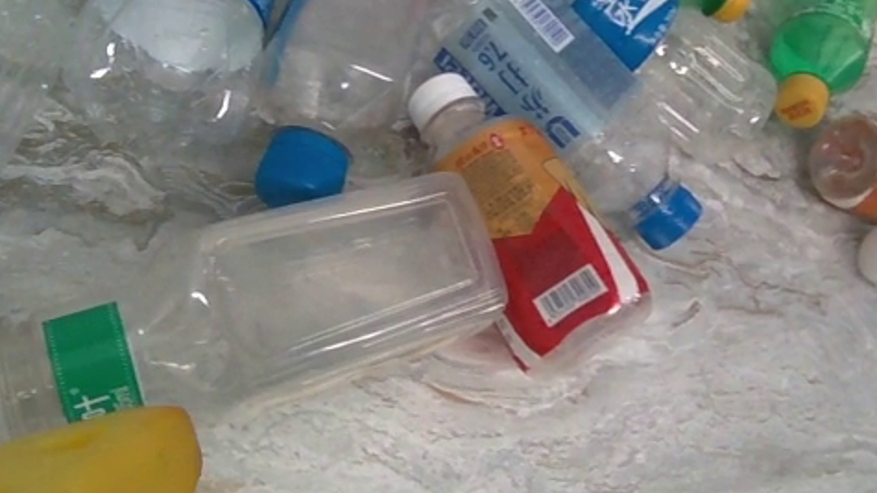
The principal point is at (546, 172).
**Question:** In cm, how far is the green label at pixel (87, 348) from the fingertips along x, y and z, given camera axes x right, y down, z forward? Positive values mean it lies in that axis's positive direction from the fingertips.
**Answer:** -12.8, 1.3, 10.6

